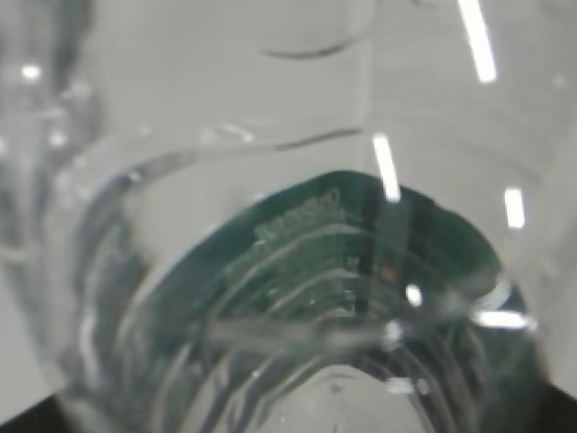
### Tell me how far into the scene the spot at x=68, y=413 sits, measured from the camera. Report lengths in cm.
Approx. 7.6 cm.

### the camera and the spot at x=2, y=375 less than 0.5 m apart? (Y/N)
Y.

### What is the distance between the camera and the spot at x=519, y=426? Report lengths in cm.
Approx. 7.0 cm.

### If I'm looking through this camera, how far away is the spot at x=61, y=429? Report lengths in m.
Approx. 0.071 m.

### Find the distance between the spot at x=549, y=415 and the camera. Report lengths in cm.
Approx. 7.1 cm.

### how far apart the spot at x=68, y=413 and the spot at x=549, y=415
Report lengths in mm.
Approx. 68 mm.

